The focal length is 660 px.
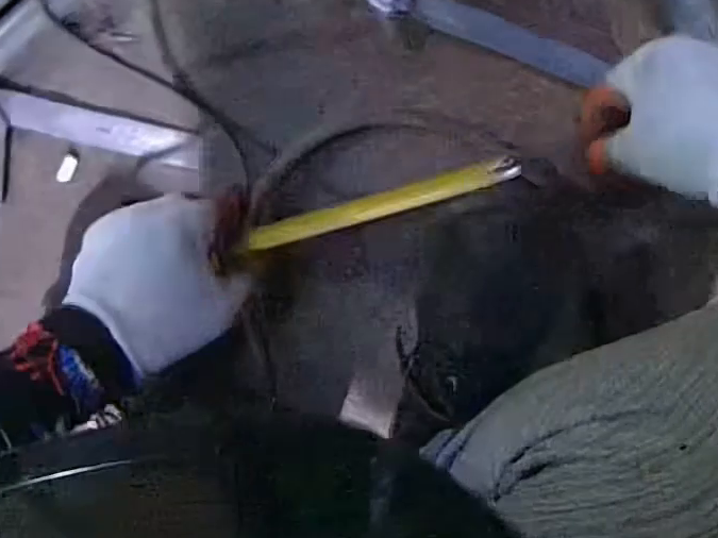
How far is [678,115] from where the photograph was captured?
0.319m

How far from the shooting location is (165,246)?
0.374 metres

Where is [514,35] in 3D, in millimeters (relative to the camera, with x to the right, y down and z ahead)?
(118, -174, 462)

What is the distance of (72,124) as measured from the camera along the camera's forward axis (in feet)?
1.642

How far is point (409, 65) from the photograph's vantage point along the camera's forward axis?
1.559ft

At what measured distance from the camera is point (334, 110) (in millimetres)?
491

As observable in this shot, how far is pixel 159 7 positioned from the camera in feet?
1.496

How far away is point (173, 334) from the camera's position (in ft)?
1.293

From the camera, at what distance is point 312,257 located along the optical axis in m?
0.552

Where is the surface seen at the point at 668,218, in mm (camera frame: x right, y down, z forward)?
(276, -38, 538)

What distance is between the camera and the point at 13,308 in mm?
584
